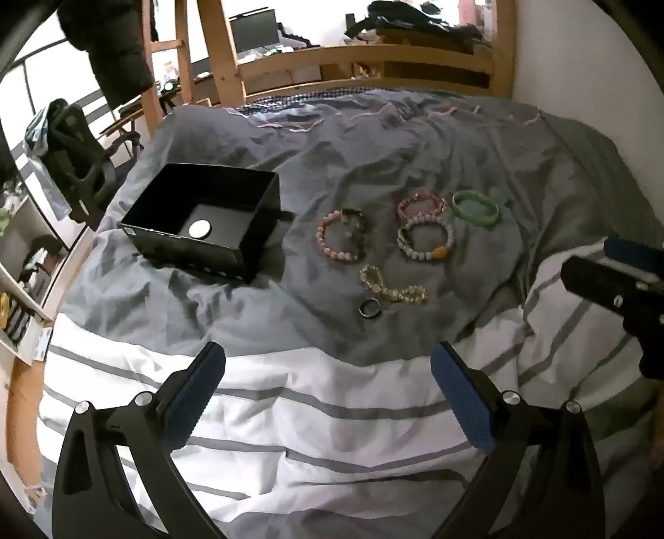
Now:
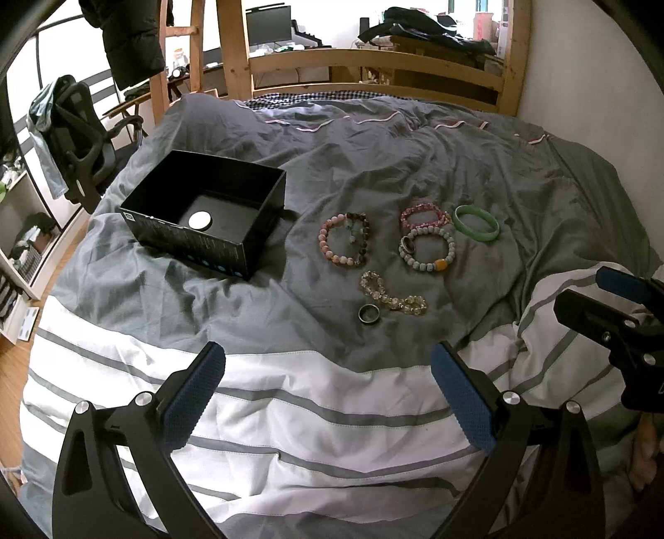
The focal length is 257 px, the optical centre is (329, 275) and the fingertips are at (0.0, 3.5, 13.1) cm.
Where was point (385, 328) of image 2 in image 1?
[387, 320]
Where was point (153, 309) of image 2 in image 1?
[158, 318]
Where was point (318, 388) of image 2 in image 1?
[319, 384]
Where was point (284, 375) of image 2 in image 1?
[287, 373]
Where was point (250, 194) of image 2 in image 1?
[245, 199]
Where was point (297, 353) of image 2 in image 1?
[298, 351]
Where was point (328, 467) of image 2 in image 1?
[333, 462]
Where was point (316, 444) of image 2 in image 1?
[320, 440]
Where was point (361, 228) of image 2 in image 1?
[357, 222]
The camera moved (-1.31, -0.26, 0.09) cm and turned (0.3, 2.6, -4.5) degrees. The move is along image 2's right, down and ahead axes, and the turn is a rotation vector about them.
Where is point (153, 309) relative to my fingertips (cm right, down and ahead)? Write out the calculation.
Same point in image 1: (158, 318)
Lens distortion: too large to triangulate
Depth ≈ 20.8 cm
Right of the camera ≈ -17.4 cm
Down from the camera ≈ 3.3 cm
From the fingertips = (right, down, depth) − fingertips = (-17.4, 3.3, 20.8) − (0.0, 3.5, 13.1) = (-17.4, -0.2, 7.7) cm
Would the fingertips close on that exact spot? no
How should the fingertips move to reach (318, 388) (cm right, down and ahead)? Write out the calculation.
Same point in image 1: (319, 384)
Lens distortion: small
Corrected for the turn = (319, 384) rotated by (-0.3, -2.6, 4.5) degrees = (299, 384)
Parallax in x = 299 − 318 = -19 px
Pixels from centre = 299 − 329 = -30 px
Depth = (focal length × move right − pixels from centre × move ahead) ÷ parallax = (257 × (-1.31) − (-30) × 0.09) ÷ (-19) = (-336.67 − (-2.7)) ÷ (-19) = -333.97 ÷ (-19) = 17.6 cm
Right of the camera ≈ -0.9 cm
Down from the camera ≈ 8.3 cm
From the fingertips = (right, down, depth) − fingertips = (-0.9, 8.3, 17.6) − (0.0, 3.5, 13.1) = (-0.9, 4.8, 4.5) cm
Would the fingertips close on that exact spot? no
